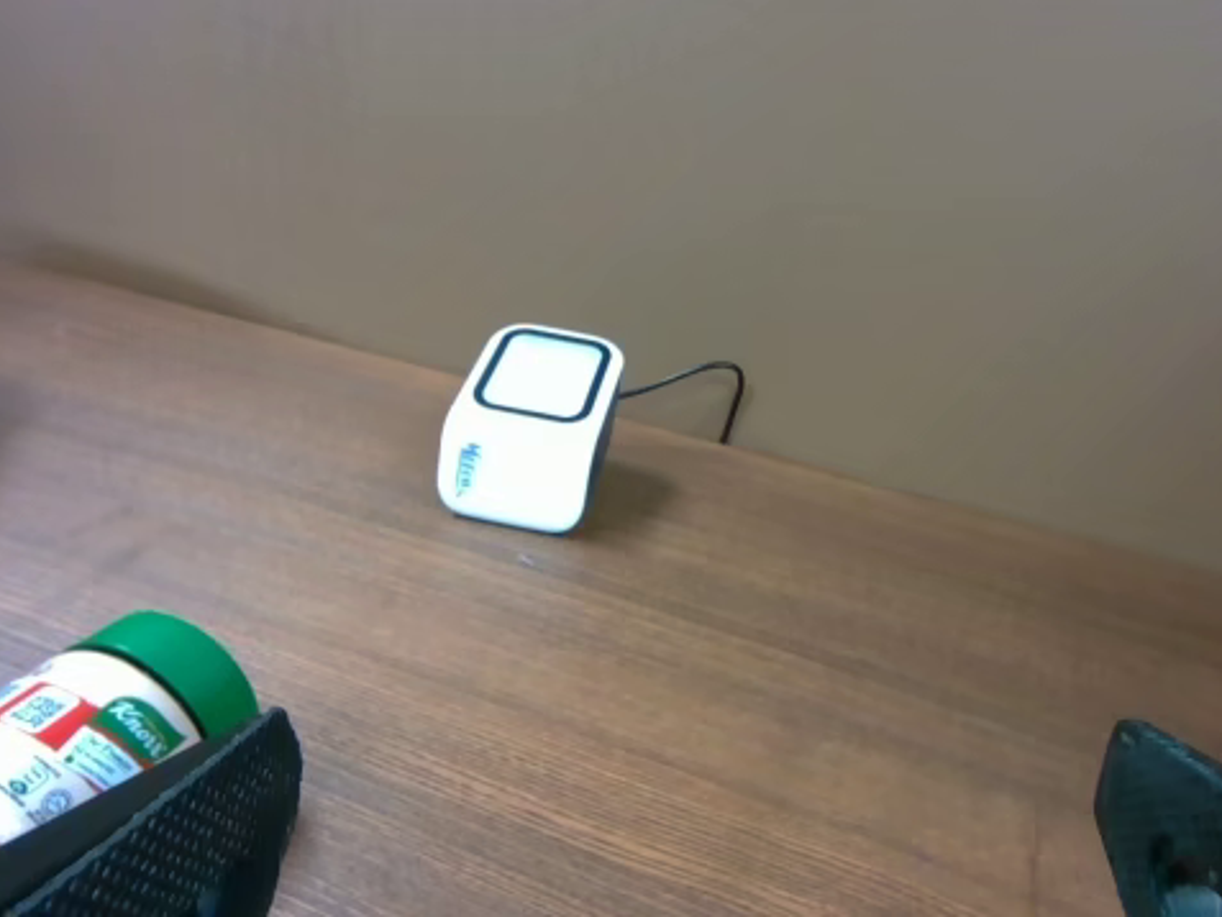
With the white barcode scanner as the fixed target, is the jar moved down or up in the image?
Answer: up
To get to the jar, must the white barcode scanner move right or left in the picture?
Answer: left
Does the white barcode scanner measure over 200 millimeters across? (yes/no)
Answer: no
Does the jar lie closer to the camera than the white barcode scanner, or farther from it?
Answer: closer
